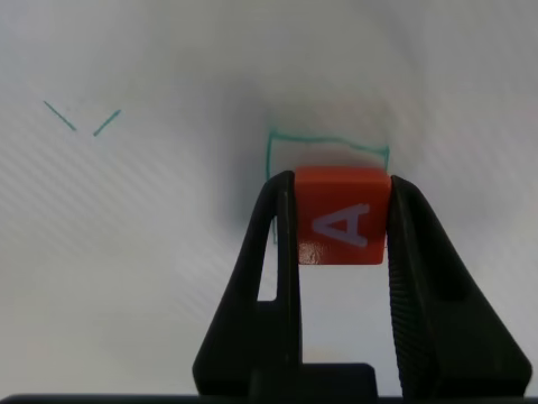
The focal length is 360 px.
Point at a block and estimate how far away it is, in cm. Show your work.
Position in the image: (341, 219)
Edge pixels: (342, 166), (342, 264)
Size in the image = 264 - 166 = 98 px
Physical size ~ 3.2 cm
Depth = focal length * physical size / size in the image = 360 * 3.2 / 98 = 11.8 cm
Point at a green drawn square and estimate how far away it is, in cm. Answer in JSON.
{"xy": [331, 139], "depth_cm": 12.0}
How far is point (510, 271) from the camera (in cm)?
14.2
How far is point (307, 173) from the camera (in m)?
0.115
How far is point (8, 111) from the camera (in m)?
0.115
